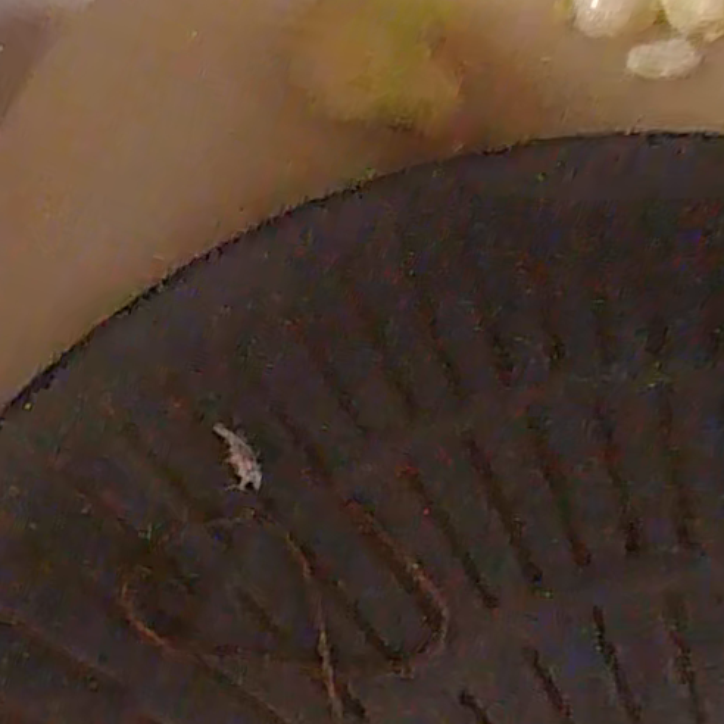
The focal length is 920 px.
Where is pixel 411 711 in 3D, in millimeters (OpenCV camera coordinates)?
(11, 80, 214)

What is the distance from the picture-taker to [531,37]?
295 millimetres

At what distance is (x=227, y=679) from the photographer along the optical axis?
0.697ft

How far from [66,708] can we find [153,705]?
0.020m

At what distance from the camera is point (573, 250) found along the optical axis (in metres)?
0.246

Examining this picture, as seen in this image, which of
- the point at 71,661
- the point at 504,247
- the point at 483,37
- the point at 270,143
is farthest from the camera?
the point at 270,143

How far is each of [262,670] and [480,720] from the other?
51mm

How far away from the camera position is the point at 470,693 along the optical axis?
0.709 feet

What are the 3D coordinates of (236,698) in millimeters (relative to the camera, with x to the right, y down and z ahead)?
(-29, 77, 211)

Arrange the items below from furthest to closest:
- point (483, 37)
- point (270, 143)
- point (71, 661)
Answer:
point (270, 143) > point (483, 37) > point (71, 661)

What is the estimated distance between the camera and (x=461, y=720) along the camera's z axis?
21.4 centimetres

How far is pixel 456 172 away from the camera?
0.251 metres

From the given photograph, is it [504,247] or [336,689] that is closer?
[336,689]

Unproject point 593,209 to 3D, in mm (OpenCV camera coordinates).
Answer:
(61, -40, 248)

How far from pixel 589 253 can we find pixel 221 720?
5.81 inches

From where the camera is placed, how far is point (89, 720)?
20.8cm

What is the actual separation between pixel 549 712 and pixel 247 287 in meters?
0.126

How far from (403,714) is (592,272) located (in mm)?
120

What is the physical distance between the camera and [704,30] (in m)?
0.282

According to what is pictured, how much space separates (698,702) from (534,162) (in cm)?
13.9

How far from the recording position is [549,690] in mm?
218

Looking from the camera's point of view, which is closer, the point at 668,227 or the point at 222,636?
the point at 222,636

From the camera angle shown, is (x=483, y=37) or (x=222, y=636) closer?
(x=222, y=636)
